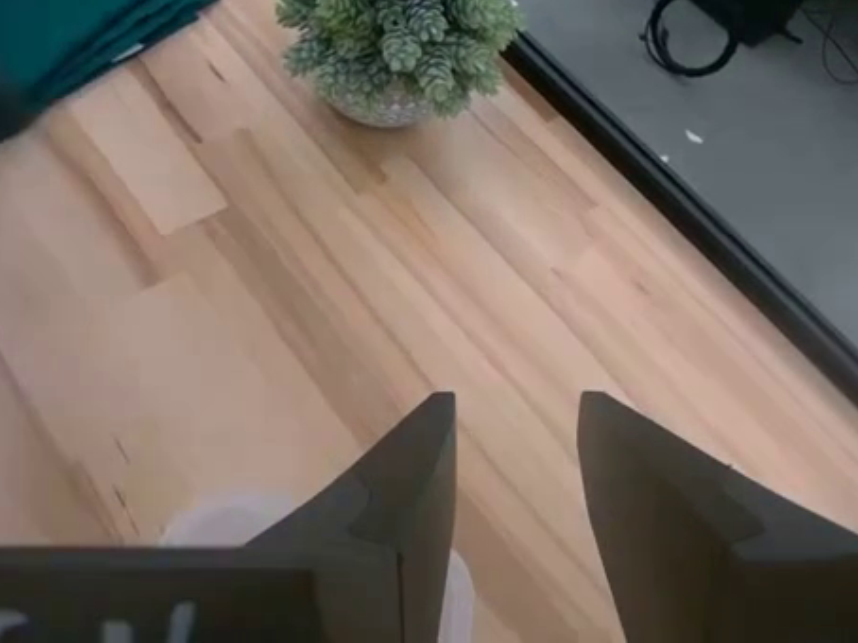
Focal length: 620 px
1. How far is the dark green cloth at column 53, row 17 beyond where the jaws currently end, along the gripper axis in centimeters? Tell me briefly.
32.7 cm or so.
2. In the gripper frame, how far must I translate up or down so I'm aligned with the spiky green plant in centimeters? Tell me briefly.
It's 8.1 cm up.
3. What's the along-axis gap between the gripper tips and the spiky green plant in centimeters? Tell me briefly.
25.8 cm ahead.
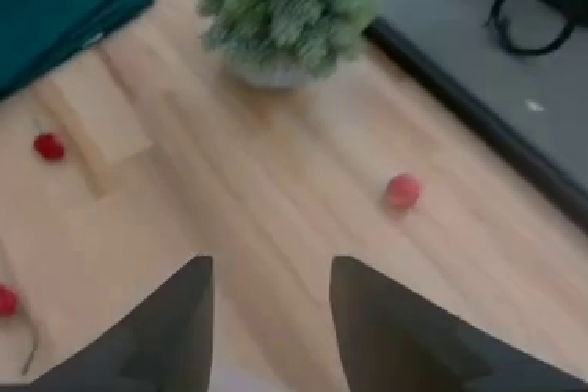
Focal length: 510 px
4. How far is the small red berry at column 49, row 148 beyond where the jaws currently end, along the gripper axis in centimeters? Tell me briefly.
28.2 cm or so.
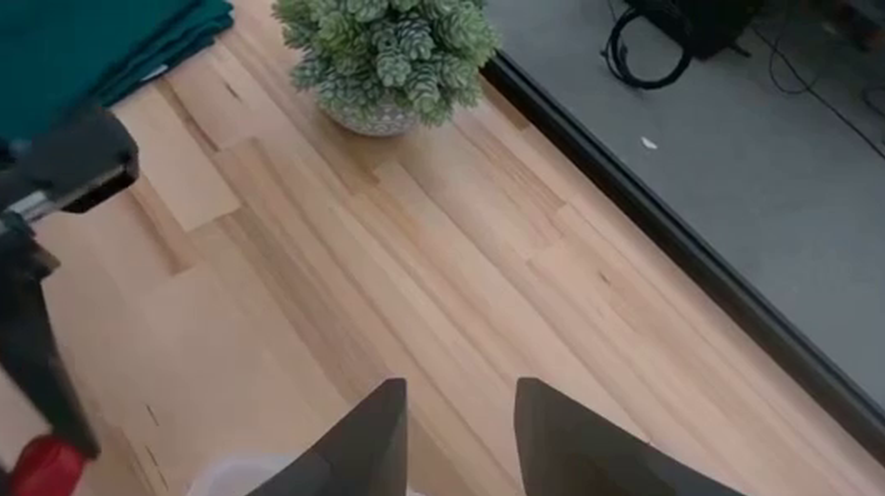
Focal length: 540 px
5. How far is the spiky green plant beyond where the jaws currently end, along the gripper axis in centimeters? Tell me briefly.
25.7 cm or so.
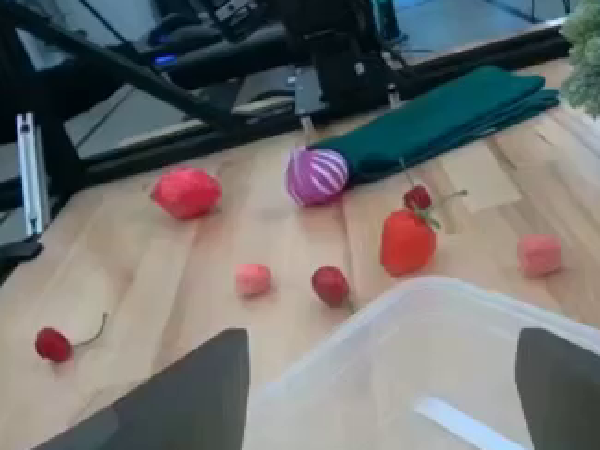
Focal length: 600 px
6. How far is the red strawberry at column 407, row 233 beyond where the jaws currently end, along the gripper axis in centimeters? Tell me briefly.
28.0 cm or so.
